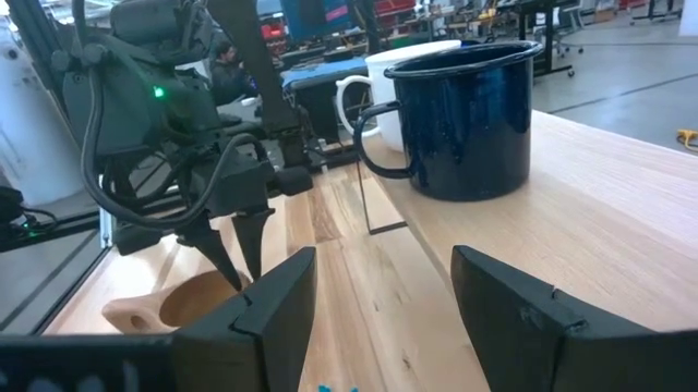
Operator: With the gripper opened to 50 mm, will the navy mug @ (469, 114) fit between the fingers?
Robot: no
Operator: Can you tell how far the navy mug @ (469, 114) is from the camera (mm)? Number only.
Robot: 212
